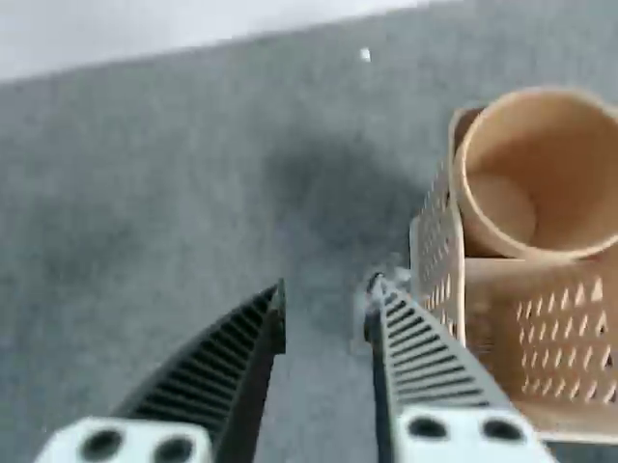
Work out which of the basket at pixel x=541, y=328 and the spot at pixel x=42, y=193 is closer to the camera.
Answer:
The basket at pixel x=541, y=328
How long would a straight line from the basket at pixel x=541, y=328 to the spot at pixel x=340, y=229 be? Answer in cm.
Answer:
15.8 centimetres
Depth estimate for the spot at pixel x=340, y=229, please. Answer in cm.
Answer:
35.6 centimetres
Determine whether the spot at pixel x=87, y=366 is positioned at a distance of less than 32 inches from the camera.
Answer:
Yep
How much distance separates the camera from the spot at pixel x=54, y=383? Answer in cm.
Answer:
34.3 centimetres
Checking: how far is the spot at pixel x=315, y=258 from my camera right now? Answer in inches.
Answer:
13.8 inches
